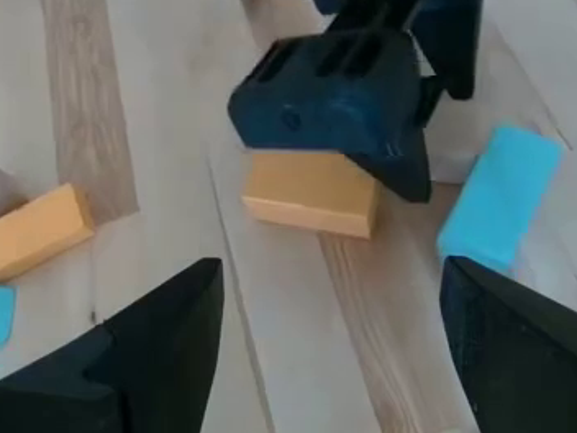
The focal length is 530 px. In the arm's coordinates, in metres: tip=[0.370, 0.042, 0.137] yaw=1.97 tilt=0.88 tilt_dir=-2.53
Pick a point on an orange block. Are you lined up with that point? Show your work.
Orange block: pixel (312, 197)
Where the gripper would land if lowered vertically: (385, 383)
Gap right in the picture ≈ -0.024 m
Gap up in the picture ≈ 0.076 m
Picture right, in the arm's axes = (cos(yaw), sin(yaw)) = (cos(1.97), sin(1.97)) = (-0.389, 0.921)
Picture up, in the arm's axes = (-sin(yaw), cos(yaw)) = (-0.921, -0.389)
Move = gap right · picture right + gap up · picture up = -0.024 · (-0.389, 0.921) + 0.076 · (-0.921, -0.389) = (-0.061, -0.052) m
Goal = tip + move = (0.370, 0.042) + (-0.061, -0.052) = (0.309, -0.010) m
Length of the move = √((-0.061)² + (-0.052)²) = 0.080 m
Lined up (within 0.02 m)? 0.080 ≥ 0.02, so no
